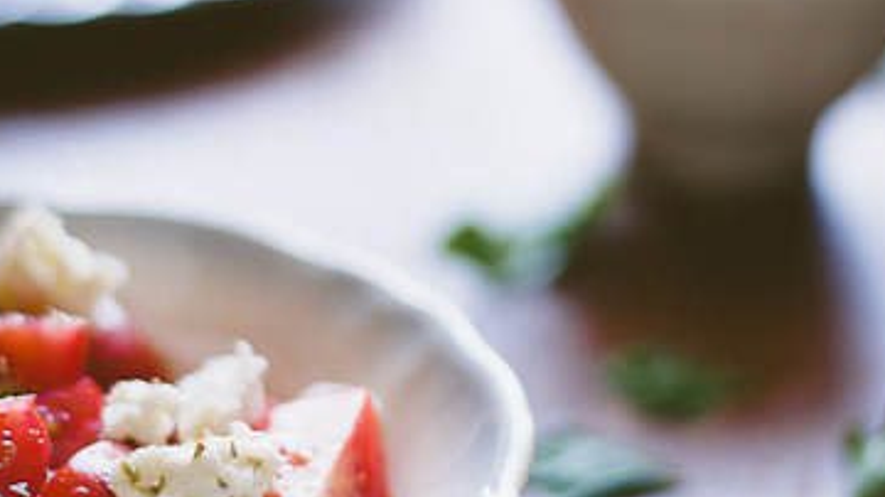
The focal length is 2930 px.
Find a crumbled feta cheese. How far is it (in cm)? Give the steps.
Position in the image: (195, 478)
Endpoints: (82, 463), (274, 476)
Size in pixels = sqrt((274 - 82)**2 + (476 - 463)**2) = 192 px
Physical size ~ 3.0 cm
Distance from the camera = focal length * physical size / size in pixels = 2930 * 3.0 / 192 = 45.8 cm
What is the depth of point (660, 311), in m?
0.67
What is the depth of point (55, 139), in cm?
75.1
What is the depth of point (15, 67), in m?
0.80
